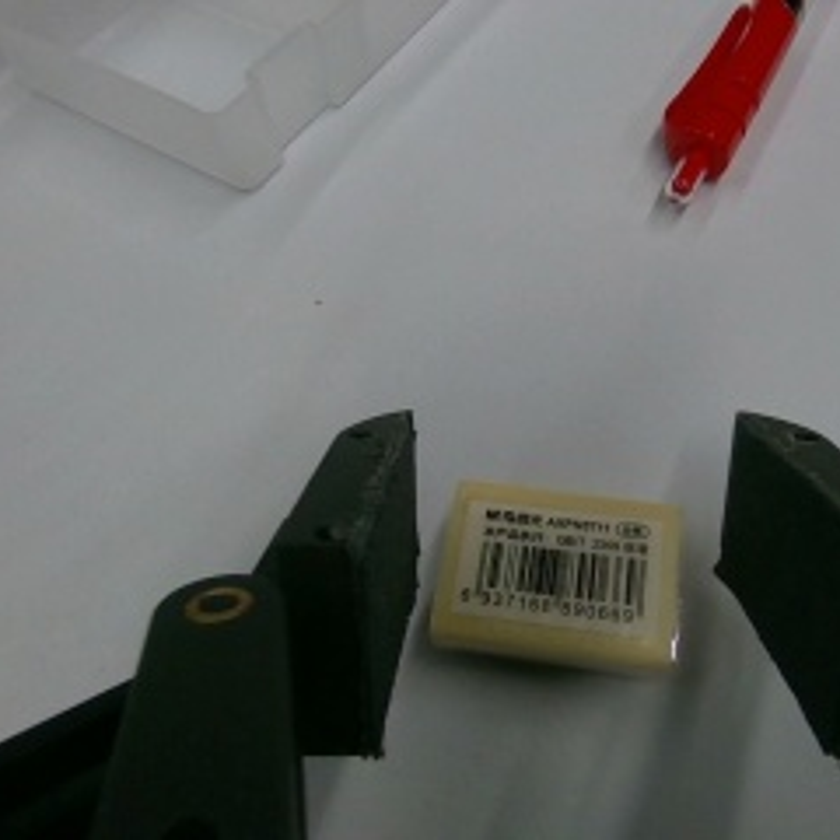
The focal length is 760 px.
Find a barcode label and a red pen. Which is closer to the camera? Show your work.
Barcode label: at (554, 568), depth ≈ 10.5 cm
Red pen: at (715, 103), depth ≈ 14.8 cm
Compare the depths: 10.5 < 14.8
Closer to the camera: barcode label
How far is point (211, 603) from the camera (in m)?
0.07
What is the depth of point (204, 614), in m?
0.06
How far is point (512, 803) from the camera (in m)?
0.10
